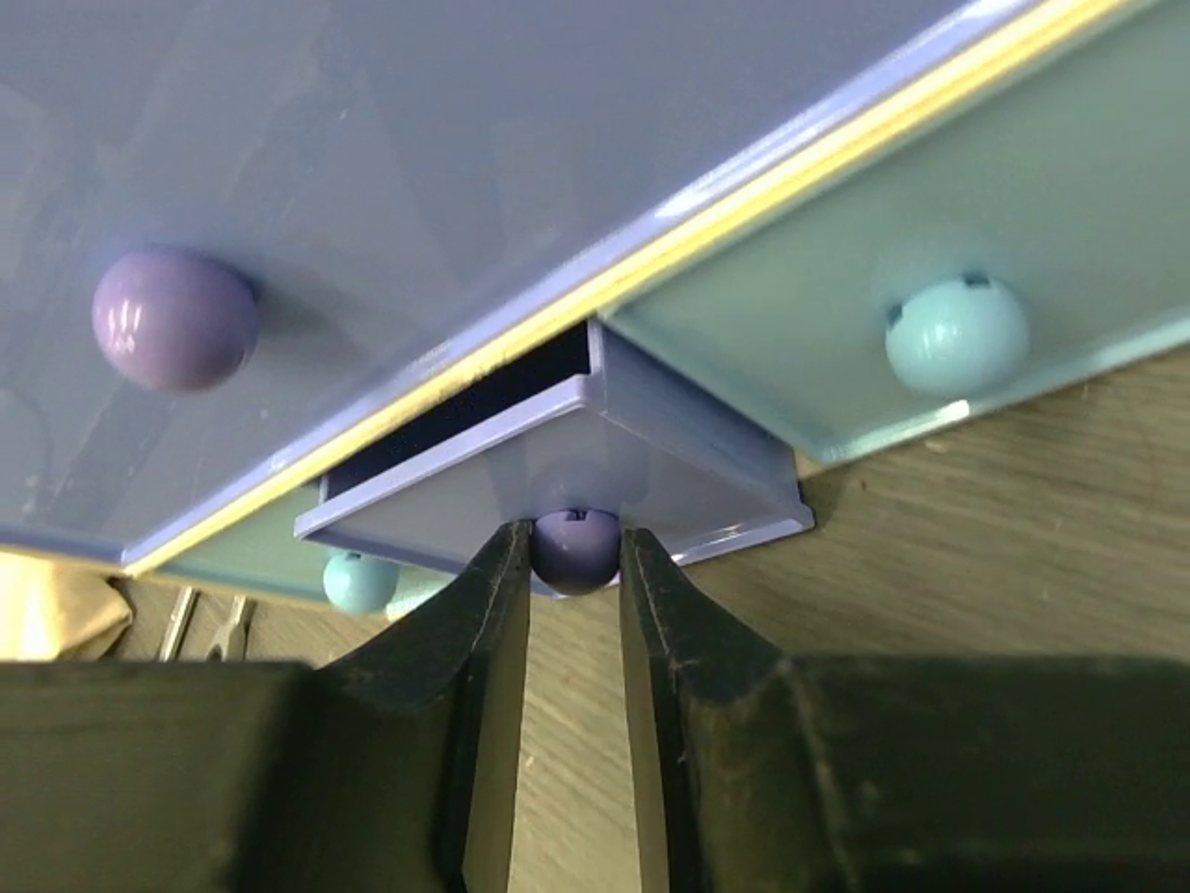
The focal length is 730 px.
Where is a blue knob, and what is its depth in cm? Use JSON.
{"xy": [954, 332], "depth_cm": 10.2}
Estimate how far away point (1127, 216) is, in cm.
9.4
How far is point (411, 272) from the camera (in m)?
0.100
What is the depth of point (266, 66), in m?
0.072
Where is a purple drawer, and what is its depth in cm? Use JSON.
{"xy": [558, 475], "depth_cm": 12.9}
